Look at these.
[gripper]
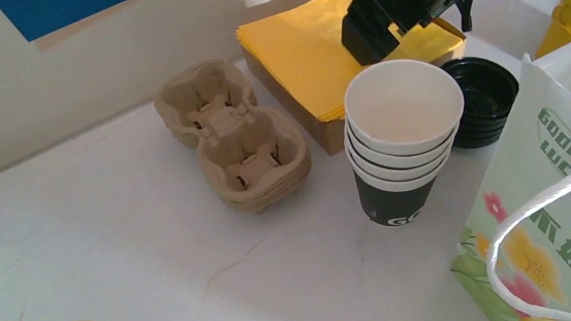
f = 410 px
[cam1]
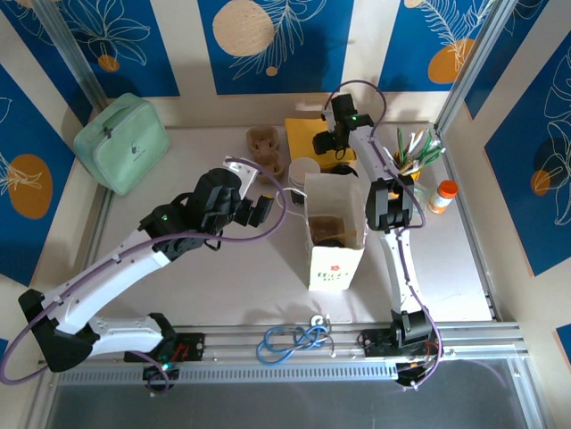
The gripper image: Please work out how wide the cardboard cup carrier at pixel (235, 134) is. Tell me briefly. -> The cardboard cup carrier at pixel (235, 134): about 9.2 cm.
